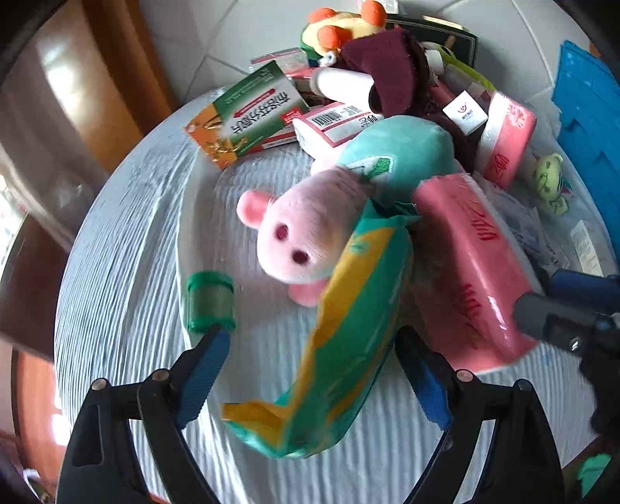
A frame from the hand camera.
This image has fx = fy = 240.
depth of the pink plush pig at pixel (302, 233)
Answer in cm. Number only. 10.2
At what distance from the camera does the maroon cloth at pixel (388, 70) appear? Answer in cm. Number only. 16.0
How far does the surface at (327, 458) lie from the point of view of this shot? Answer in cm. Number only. 12.9
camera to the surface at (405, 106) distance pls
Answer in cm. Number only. 17.6
